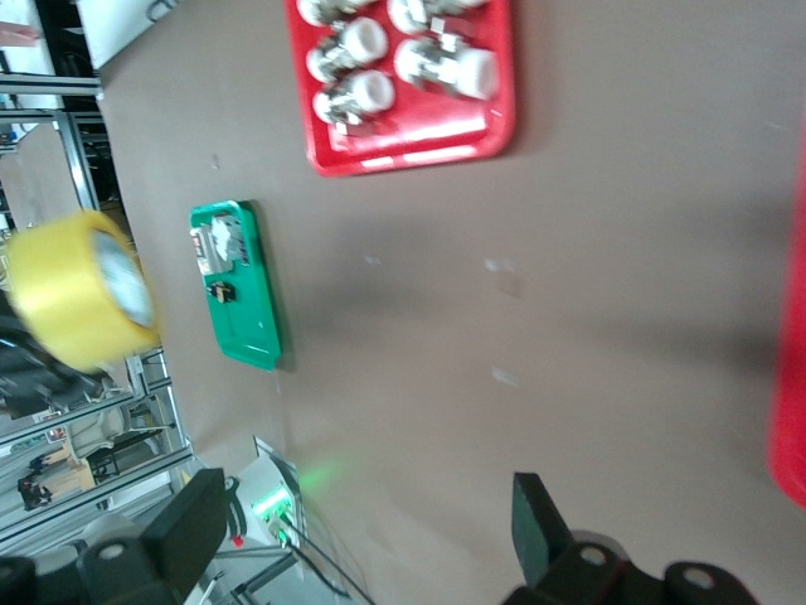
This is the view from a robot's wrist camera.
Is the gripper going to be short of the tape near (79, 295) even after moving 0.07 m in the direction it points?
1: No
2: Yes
2
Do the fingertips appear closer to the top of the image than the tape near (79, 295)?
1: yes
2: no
2
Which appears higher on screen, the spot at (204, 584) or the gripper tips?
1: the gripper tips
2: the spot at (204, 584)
1
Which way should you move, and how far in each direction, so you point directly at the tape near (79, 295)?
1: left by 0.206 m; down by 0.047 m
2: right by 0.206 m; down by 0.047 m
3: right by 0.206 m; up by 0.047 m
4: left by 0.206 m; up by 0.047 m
4
